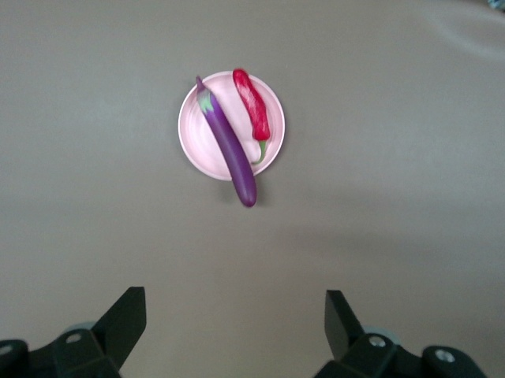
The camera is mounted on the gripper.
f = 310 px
> width of the purple eggplant?
3.7 centimeters
> How long do you think the purple eggplant is?
24.8 centimeters
